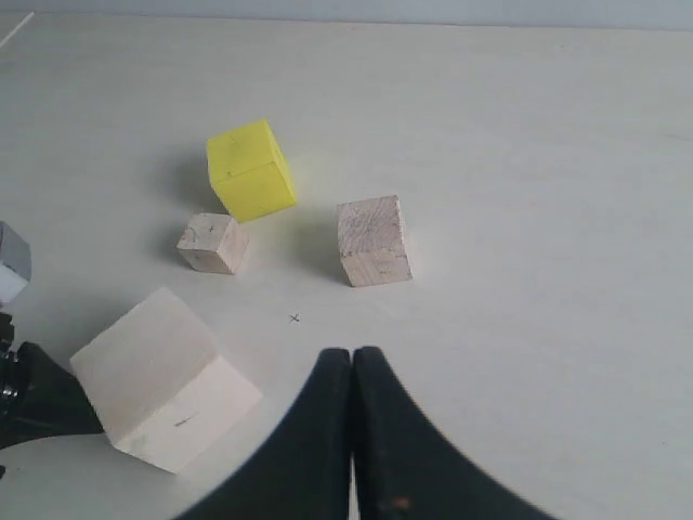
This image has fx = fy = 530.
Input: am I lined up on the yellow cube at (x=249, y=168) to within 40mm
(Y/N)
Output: N.
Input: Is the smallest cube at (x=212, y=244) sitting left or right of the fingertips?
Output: Easy: left.
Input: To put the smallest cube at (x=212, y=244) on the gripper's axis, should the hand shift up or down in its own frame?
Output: The gripper should go down.
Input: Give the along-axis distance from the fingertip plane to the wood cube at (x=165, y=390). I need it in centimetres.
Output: About 18cm along the axis.
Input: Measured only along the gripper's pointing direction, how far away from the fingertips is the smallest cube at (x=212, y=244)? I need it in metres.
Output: Close to 0.32m.
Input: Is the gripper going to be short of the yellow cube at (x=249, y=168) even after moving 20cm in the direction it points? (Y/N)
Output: Y.
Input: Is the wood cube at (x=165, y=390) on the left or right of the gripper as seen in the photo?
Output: I'm going with left.
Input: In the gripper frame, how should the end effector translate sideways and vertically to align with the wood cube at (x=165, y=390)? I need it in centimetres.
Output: Shift 11cm left and 13cm down.
